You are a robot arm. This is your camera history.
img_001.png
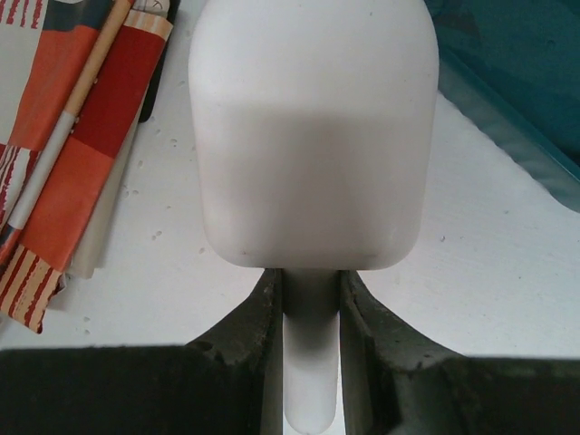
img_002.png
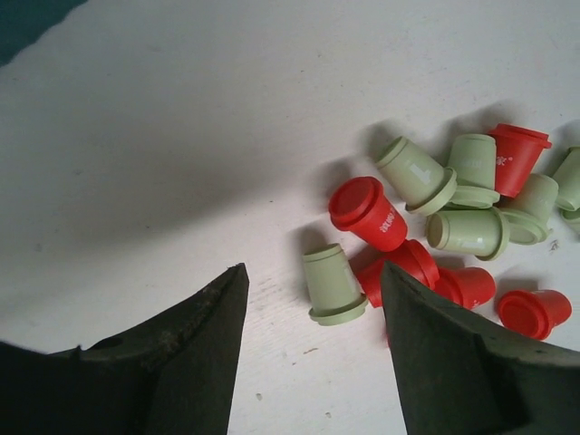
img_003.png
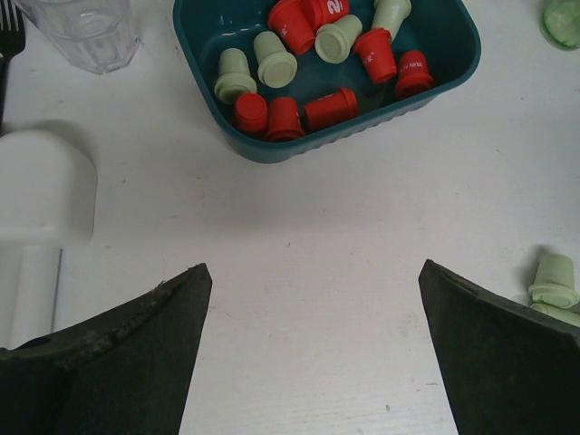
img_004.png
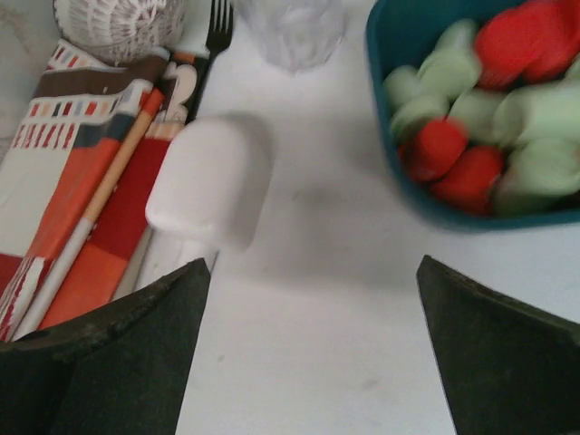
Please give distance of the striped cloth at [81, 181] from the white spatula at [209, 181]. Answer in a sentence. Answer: Measured in 3D, the distance from the striped cloth at [81, 181] to the white spatula at [209, 181] is 0.107 metres.
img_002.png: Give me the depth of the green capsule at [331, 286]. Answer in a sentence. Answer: Along the camera's viewing axis, the green capsule at [331, 286] is 0.204 metres out.
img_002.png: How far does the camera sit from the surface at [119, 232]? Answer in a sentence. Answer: The distance from the camera to the surface at [119, 232] is 0.197 metres.
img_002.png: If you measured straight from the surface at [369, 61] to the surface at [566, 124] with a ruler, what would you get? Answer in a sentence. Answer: Between the surface at [369, 61] and the surface at [566, 124], the distance is 0.163 metres.
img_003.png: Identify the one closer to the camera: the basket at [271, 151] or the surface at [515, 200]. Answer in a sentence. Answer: Between the surface at [515, 200] and the basket at [271, 151], the nearer to the camera turns out to be the basket at [271, 151].
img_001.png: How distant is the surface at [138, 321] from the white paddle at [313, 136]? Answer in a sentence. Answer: The distance from the white paddle at [313, 136] to the surface at [138, 321] is 0.242 metres.
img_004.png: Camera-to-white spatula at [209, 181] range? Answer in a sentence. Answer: The camera is separated from the white spatula at [209, 181] by 0.227 metres.
